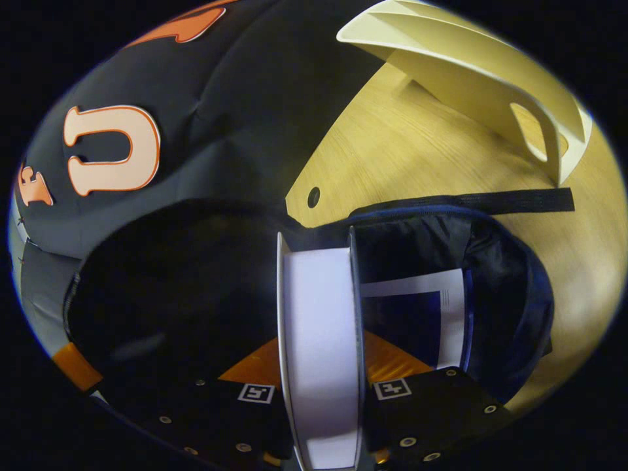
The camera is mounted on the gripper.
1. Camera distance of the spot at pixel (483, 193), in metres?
0.161
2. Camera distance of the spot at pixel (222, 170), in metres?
0.457
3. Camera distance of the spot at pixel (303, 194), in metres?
0.548
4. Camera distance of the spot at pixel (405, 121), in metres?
0.263
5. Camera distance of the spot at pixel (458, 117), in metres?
0.180
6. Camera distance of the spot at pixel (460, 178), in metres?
0.188
